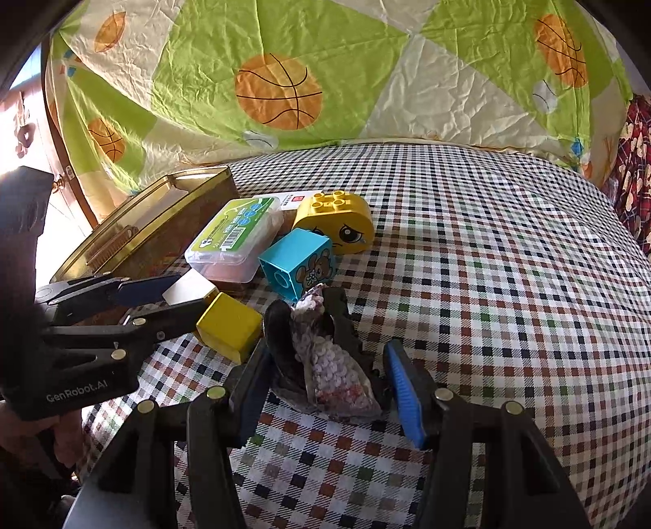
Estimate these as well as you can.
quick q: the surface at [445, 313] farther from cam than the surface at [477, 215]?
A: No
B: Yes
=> A
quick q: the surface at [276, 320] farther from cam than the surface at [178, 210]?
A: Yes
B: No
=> B
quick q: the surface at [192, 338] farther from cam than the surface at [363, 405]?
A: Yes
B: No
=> A
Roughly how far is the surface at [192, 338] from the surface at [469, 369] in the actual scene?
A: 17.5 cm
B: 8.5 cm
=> A
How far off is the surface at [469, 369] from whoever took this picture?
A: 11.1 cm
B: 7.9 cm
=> A
